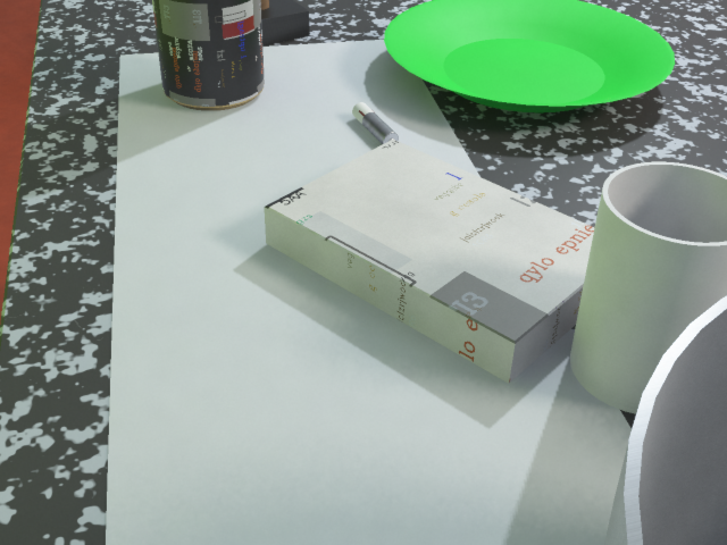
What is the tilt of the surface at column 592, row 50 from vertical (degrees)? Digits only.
68

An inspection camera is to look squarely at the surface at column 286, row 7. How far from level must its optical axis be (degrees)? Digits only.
90

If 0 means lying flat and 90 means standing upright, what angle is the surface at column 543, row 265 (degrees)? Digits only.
0

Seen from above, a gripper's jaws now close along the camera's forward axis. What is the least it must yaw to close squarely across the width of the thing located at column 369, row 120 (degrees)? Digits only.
65

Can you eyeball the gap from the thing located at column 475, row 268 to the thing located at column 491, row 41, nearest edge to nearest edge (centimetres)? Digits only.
7.2

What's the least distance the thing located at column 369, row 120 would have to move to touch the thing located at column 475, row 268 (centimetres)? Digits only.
2.9

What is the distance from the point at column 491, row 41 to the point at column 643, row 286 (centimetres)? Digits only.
37.6

